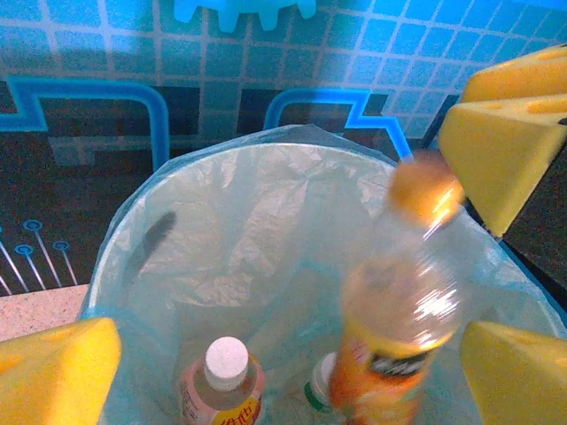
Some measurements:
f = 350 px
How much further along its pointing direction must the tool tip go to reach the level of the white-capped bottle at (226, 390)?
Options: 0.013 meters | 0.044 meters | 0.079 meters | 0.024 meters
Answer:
0.079 meters
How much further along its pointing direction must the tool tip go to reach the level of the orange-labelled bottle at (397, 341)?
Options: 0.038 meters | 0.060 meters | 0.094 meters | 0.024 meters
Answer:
0.060 meters
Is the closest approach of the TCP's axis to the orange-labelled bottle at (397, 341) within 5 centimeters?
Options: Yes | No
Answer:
No
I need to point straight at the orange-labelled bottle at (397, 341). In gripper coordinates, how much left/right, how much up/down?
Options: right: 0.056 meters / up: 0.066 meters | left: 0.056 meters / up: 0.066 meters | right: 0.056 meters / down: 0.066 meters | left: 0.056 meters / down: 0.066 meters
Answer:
right: 0.056 meters / down: 0.066 meters
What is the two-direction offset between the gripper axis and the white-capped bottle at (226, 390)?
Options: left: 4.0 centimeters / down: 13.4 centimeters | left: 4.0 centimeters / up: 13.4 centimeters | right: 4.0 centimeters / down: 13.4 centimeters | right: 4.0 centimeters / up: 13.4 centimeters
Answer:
left: 4.0 centimeters / down: 13.4 centimeters
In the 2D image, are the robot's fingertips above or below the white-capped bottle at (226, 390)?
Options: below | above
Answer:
above
